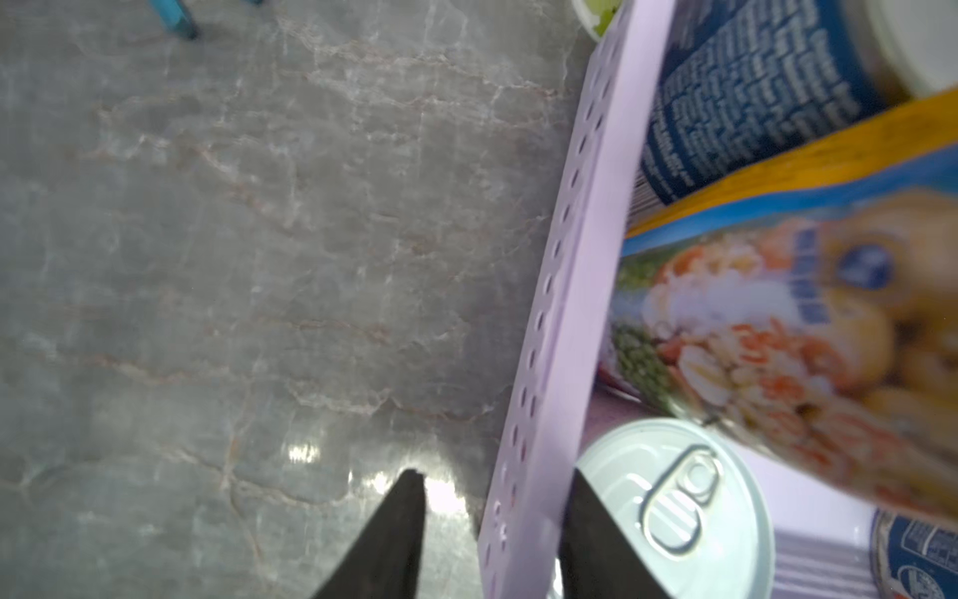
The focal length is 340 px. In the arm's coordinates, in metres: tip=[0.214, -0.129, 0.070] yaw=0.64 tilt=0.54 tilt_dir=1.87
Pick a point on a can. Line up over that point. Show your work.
Can: pixel (676, 489)
Going straight down, the gripper lands at: (483, 485)
Offset right in the image ≈ 0.067 m
Offset up in the image ≈ -0.010 m
Image right, in the arm's axes = (cos(yaw), sin(yaw)) = (cos(0.64), sin(0.64)) = (0.802, 0.597)
Image up, in the arm's axes = (-sin(yaw), cos(yaw)) = (-0.597, 0.802)
Move = offset right × image right + offset up × image up = 0.067 × (0.802, 0.597) + (-0.010) × (-0.597, 0.802) = (0.060, 0.032) m
Goal = tip + move = (0.214, -0.129) + (0.060, 0.032) = (0.274, -0.097) m
Length of the move = √(0.060² + 0.032²) = 0.068 m
Lined up already (within 0.02 m)? 0.068 ≥ 0.02, so no
